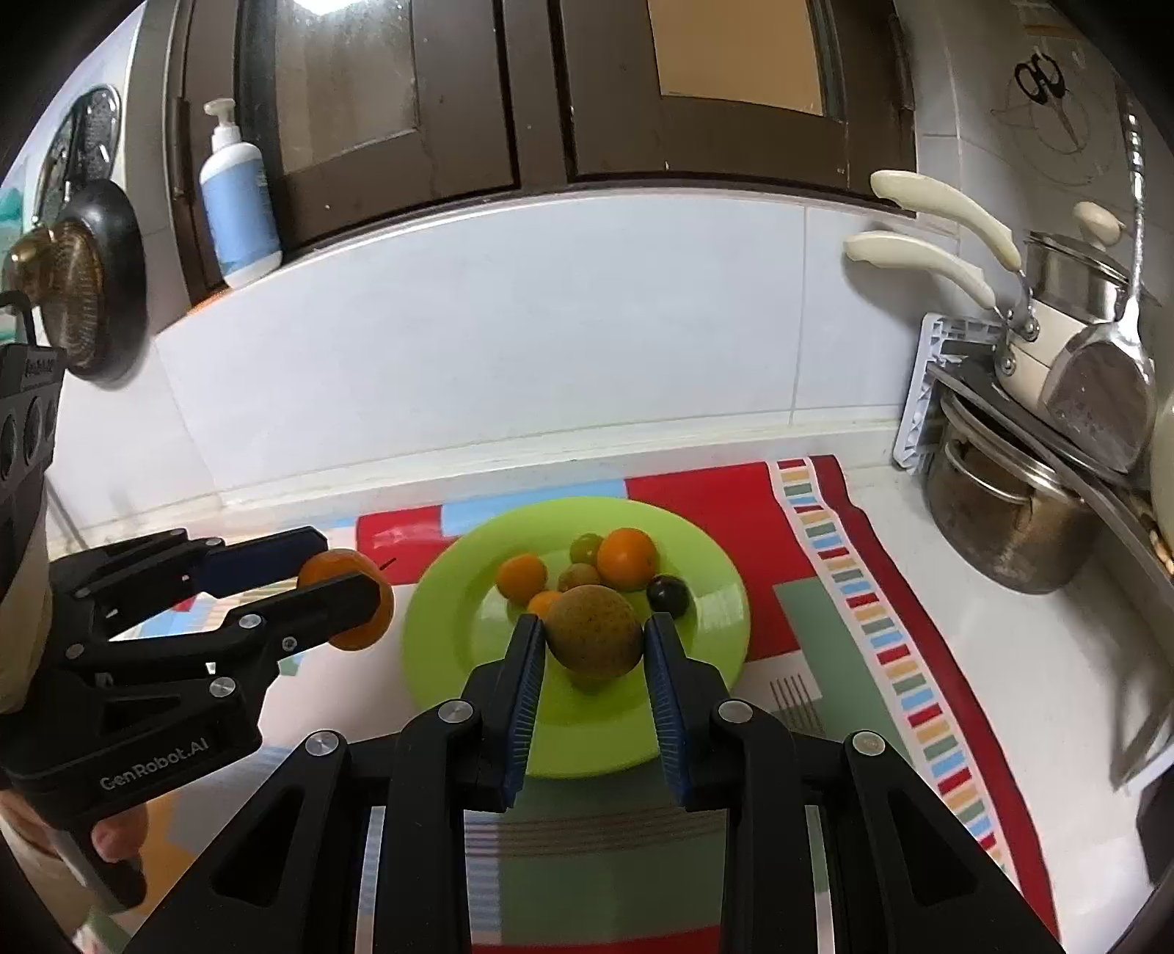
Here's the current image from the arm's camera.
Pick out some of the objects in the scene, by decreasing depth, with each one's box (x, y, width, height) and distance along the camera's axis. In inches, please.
green plate: [402, 498, 348, 280], 11.1 in
dark purple fruit: [646, 575, 44, 44], 10.5 in

